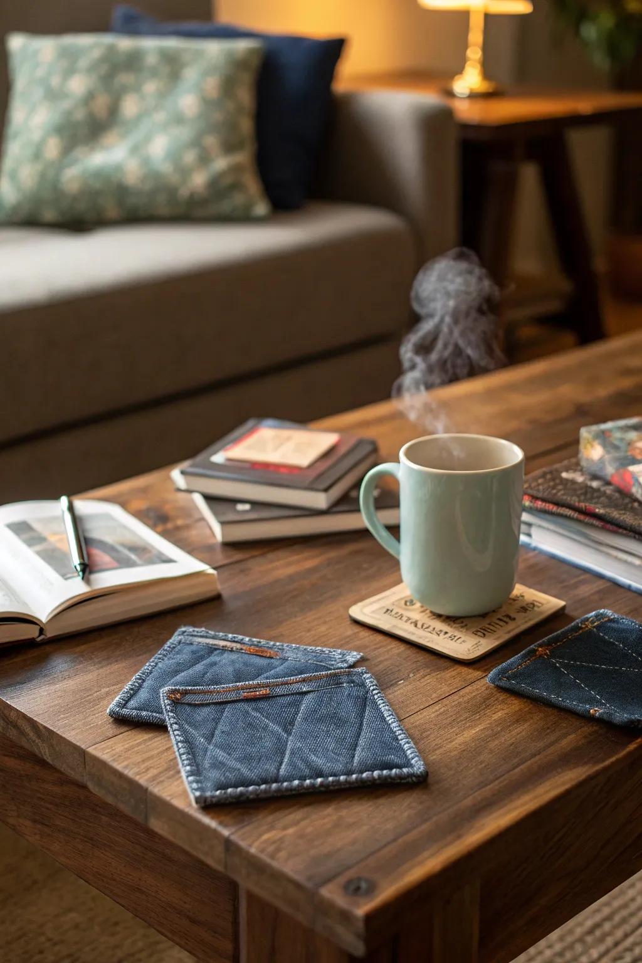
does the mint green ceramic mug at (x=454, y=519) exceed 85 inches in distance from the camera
Nope.
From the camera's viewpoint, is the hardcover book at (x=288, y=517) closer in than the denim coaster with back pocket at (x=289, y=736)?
Nope.
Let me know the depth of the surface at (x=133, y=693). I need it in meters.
1.141 meters, roughly.
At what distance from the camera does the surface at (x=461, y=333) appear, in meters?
The surface at (x=461, y=333) sits about 1.578 meters away.
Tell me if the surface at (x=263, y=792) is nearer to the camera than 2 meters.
Yep.
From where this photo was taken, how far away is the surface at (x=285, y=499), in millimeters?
I'd say 1403 millimeters.
